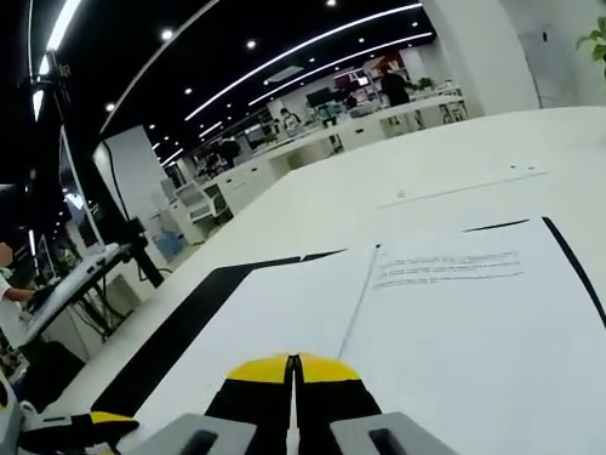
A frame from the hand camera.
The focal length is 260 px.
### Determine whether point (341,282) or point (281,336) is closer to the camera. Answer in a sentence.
Point (281,336) is closer.

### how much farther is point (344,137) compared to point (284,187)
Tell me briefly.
About 1348mm.

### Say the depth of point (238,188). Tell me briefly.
About 2673mm.

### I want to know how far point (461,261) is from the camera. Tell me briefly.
Depth: 182mm.

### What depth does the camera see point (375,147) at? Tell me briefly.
817mm from the camera.

